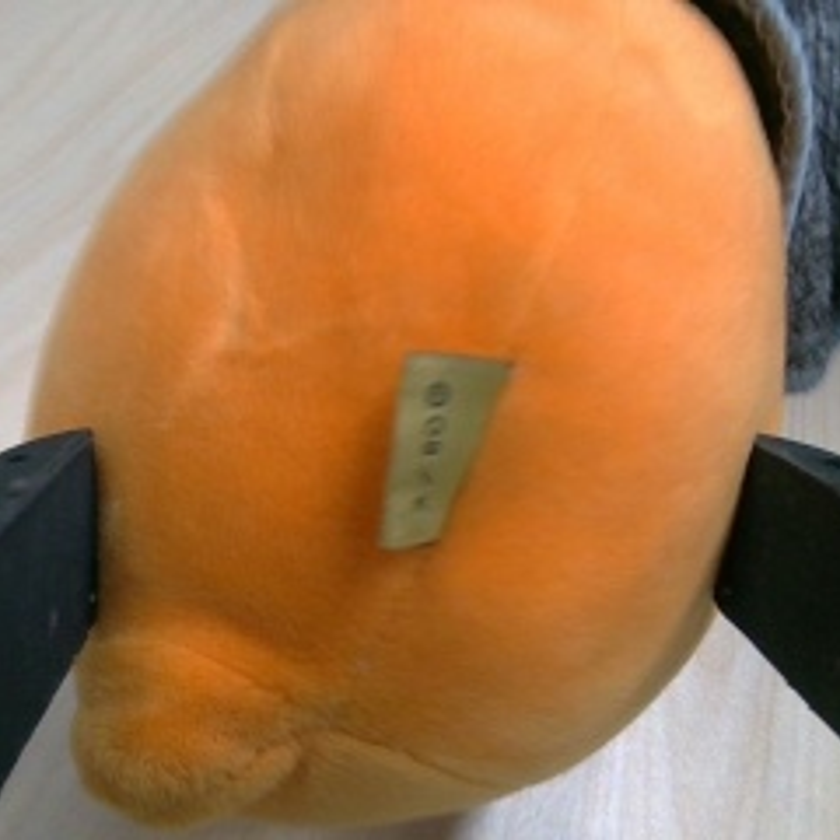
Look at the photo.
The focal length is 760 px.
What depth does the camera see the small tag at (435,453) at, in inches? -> around 3.0 in
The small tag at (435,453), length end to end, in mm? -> around 20 mm
